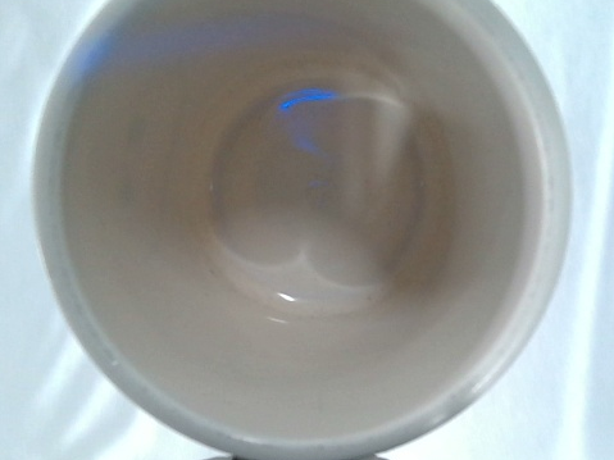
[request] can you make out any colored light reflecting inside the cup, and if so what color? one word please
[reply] blue
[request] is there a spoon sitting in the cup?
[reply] no, there's no spoon in it.
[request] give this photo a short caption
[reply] looking down into a pale cup
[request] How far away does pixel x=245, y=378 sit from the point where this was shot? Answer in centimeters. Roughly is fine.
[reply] About 11 cm.
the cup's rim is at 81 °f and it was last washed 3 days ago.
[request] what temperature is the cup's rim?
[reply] the cup's rim is at 81 °f.
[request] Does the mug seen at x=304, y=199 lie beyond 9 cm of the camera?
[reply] Yes.
